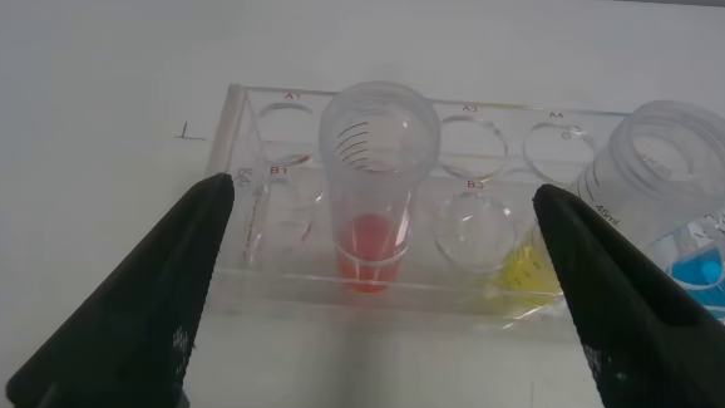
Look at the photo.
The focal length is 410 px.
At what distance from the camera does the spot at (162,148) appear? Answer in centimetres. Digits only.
25.2
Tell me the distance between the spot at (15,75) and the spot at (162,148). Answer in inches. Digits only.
5.3
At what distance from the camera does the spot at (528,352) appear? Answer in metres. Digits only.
0.196
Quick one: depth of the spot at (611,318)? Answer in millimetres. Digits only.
85
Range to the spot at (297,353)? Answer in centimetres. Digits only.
19.3
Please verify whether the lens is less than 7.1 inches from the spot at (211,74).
No
